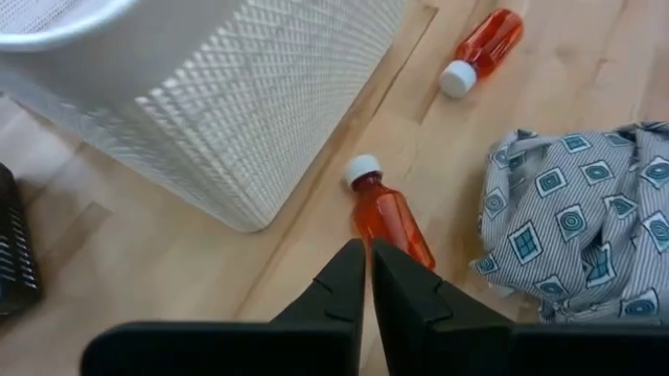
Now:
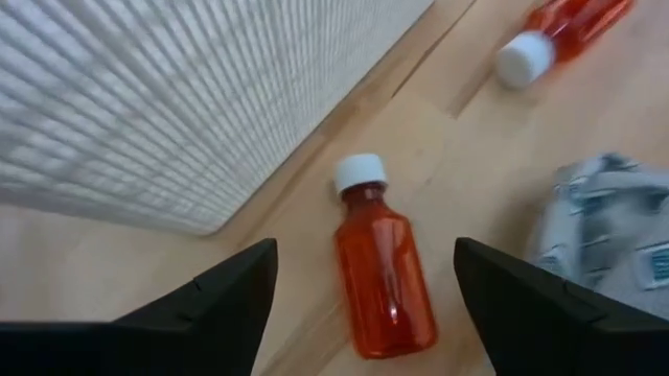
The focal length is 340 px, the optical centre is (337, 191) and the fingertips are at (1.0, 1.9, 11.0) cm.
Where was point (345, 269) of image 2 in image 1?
[364, 232]
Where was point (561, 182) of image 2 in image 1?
[494, 151]
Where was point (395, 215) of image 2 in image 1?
[392, 191]
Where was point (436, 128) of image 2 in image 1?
[408, 132]
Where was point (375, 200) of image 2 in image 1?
[376, 183]
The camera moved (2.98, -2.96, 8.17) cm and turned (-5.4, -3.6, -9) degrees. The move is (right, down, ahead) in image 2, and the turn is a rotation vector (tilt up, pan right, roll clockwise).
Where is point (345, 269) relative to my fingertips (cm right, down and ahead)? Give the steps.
Same point in image 1: (364, 232)
Lens distortion: small
Without the rotation = (364, 232) rotated by (5.4, 3.6, 9) degrees = (381, 205)
Parallax in y = 205 - 269 = -64 px
Pixels from centre = 205 - 191 = 14 px
Depth = (focal length × move down - pixels from centre × move ahead) / parallax = (340 × (-2.96) - 14 × 8.17) / (-64) = (-1006.4 - 114.38) / (-64) = -1120.78 / (-64) = 17.5 cm
Right of the camera = (x - centre x) × depth / focal length = (345 - 337) × 17.5 / 340 = 0.4 cm
Down from the camera = (y - centre y) × depth / focal length = (269 - 191) × 17.5 / 340 = 4.0 cm
From the fingertips = (right, down, depth) - fingertips = (0.4, 4.0, 17.5) - (1.0, 1.9, 11.0) = (-0.6, 2.1, 6.5) cm
Between the fingers? no
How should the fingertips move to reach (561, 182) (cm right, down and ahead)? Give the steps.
Same point in image 1: (494, 151)
Lens distortion: small
Without the rotation = (494, 151) rotated by (5.4, 3.6, 9) degrees = (530, 144)
Parallax in y = 144 - 182 = -38 px
Pixels from centre = 144 - 191 = -47 px
Depth = (focal length × move down - pixels from centre × move ahead) / parallax = (340 × (-2.96) - (-47) × 8.17) / (-38) = (-1006.4 - (-383.99)) / (-38) = -622.41 / (-38) = 16.4 cm
Right of the camera = (x - centre x) × depth / focal length = (561 - 337) × 16.4 / 340 = 10.8 cm
Down from the camera = (y - centre y) × depth / focal length = (182 - 191) × 16.4 / 340 = -0.4 cm
From the fingertips = (right, down, depth) - fingertips = (10.8, -0.4, 16.4) - (1.0, 1.9, 11.0) = (9.8, -2.3, 5.4) cm
Between the fingers? no
